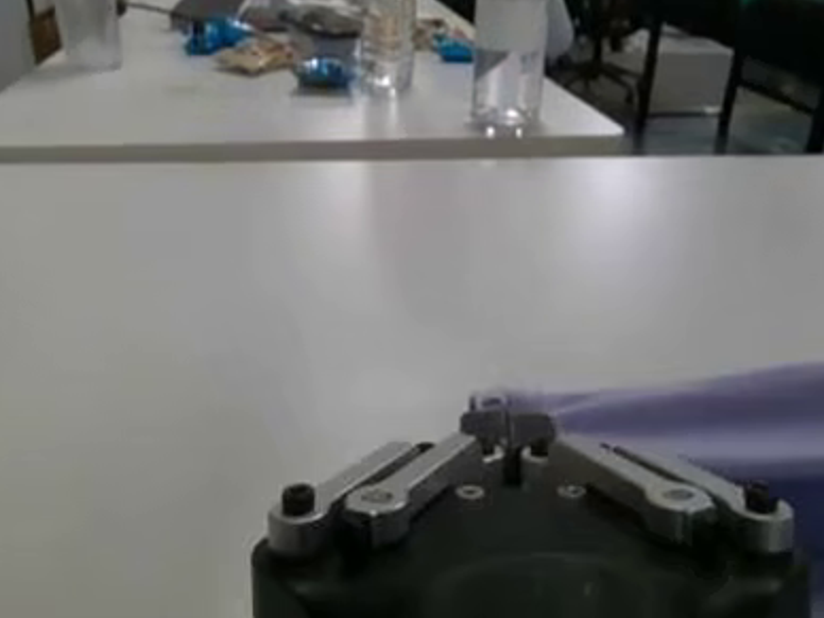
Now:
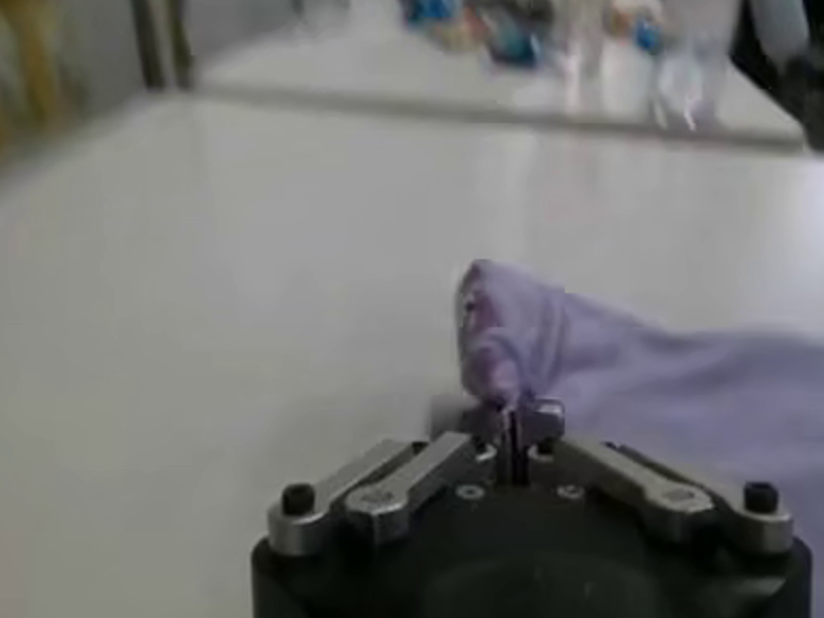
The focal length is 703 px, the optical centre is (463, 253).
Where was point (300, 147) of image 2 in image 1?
[104, 212]
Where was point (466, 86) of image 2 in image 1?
[274, 117]
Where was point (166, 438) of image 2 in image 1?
out of view
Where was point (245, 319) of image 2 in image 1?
[93, 453]
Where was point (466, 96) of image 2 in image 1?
[281, 128]
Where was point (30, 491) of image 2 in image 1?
out of view
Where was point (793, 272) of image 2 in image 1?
[664, 278]
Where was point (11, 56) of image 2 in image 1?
out of view
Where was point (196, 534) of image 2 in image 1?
out of view
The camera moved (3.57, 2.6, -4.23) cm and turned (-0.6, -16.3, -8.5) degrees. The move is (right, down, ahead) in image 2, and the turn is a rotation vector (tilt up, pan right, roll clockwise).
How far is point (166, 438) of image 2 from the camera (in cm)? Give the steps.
Match in image 1: out of view, so can't triangulate
Depth by eye ≈ 27.4 cm
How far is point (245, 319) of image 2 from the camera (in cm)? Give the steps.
Match in image 1: (93, 453)
Lens distortion: small
With the camera's turn undone = (93, 453) rotated by (0.6, 16.3, 8.5) degrees = (299, 388)
Disparity in y = 388 − 319 = 69 px
Pixels from centre = 388 − 253 = 135 px
Depth = (focal length × move down − pixels from centre × move ahead) ÷ disparity = (703 × 2.6 − 135 × (-4.23)) ÷ 69 = (1827.8 − (-571.05)) ÷ 69 = 2398.85 ÷ 69 = 34.8 cm
